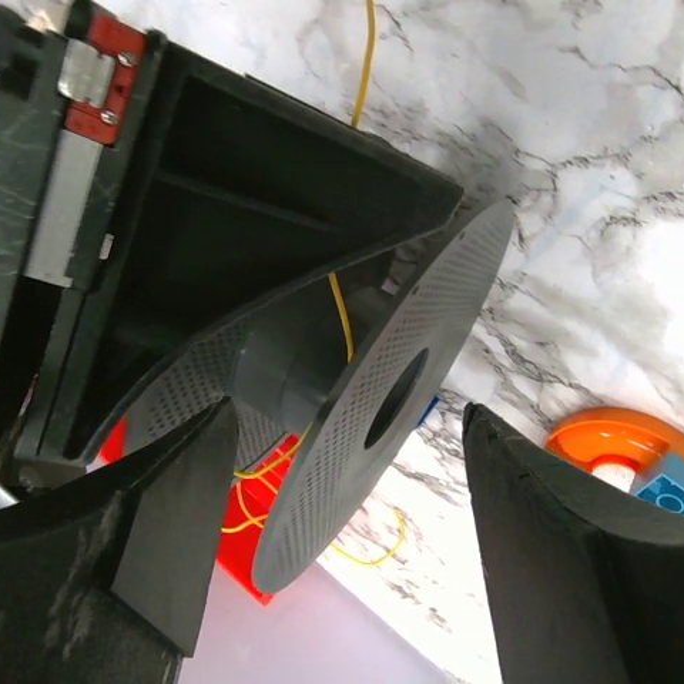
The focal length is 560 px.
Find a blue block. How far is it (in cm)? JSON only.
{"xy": [673, 485], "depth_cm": 28.2}
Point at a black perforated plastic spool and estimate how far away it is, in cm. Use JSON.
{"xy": [334, 473], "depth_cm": 20.5}
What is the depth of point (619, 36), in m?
0.23
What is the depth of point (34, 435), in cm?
12.7
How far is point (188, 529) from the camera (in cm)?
11.1
